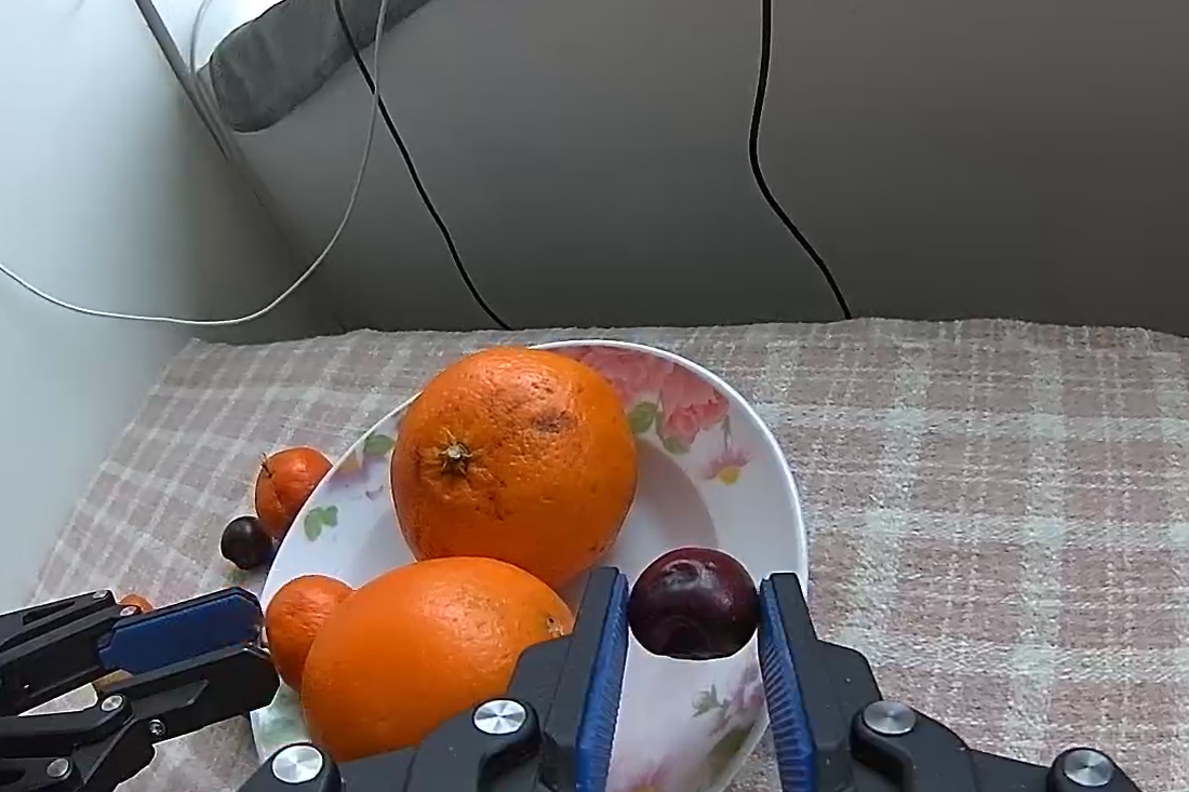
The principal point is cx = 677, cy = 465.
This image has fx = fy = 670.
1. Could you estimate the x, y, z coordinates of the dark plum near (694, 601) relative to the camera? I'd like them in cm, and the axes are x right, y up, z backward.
0.2, -3.0, -11.2
